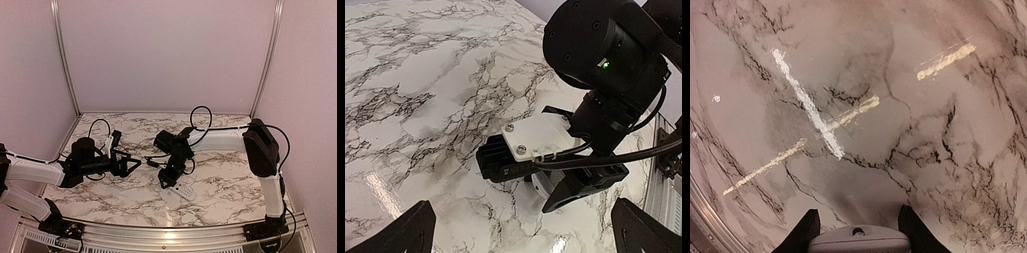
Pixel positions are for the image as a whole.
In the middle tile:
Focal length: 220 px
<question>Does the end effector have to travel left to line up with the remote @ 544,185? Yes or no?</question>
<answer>no</answer>
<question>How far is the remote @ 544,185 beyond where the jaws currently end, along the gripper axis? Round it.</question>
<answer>approx. 0.11 metres</answer>
